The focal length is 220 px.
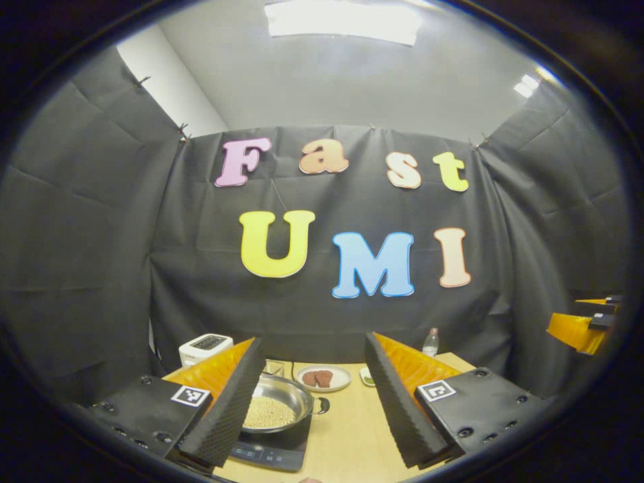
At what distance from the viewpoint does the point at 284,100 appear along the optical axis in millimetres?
2087

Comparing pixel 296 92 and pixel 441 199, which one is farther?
pixel 296 92

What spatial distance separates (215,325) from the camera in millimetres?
863

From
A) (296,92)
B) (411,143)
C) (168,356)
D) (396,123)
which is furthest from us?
(396,123)

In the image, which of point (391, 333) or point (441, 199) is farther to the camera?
point (441, 199)

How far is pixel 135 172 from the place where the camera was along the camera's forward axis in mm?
749

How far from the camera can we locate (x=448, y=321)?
846 millimetres

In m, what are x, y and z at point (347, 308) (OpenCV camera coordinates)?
(0.114, 0.334, 0.900)

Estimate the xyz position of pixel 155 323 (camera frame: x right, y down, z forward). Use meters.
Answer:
(-0.901, 0.506, 0.824)

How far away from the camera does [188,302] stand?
34.40 inches

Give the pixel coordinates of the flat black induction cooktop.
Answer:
[270,447]

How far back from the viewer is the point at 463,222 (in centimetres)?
99.8

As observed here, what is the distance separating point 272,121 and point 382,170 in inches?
85.91

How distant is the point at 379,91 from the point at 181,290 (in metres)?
2.771

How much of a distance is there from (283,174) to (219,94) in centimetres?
221.8

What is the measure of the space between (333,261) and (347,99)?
2.279 meters

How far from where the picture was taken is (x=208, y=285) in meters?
0.900

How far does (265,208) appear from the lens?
3.288 feet
